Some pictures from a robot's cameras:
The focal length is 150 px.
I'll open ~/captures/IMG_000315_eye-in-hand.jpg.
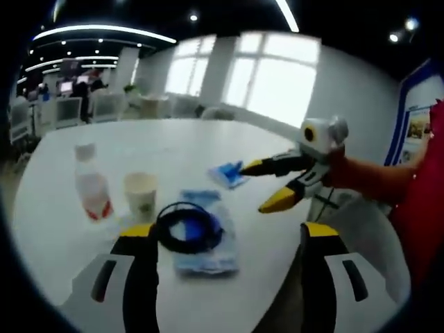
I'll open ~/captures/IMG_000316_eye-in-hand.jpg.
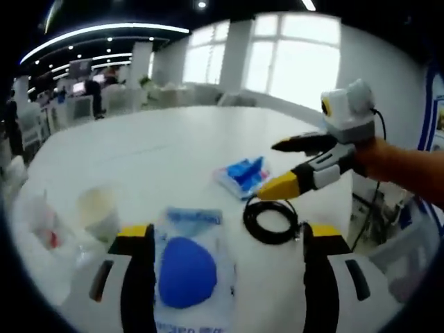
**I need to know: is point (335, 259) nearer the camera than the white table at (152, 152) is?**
yes

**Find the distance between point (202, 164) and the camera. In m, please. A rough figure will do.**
0.40m

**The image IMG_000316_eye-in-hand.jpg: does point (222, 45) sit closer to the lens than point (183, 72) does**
yes

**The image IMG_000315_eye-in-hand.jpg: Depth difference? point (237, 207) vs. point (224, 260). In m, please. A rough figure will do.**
0.17m

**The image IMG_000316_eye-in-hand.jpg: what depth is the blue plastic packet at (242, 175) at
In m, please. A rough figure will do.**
0.34m

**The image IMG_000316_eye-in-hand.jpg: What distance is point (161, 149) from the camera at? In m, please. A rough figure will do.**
0.43m

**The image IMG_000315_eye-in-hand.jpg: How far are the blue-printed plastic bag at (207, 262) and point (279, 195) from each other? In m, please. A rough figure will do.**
0.15m

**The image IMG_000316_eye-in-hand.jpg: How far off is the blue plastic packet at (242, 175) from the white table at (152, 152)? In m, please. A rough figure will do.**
0.28m

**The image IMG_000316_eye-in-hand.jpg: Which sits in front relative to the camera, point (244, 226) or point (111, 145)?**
point (244, 226)

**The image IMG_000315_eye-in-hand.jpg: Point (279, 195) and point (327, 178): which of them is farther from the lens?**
point (327, 178)

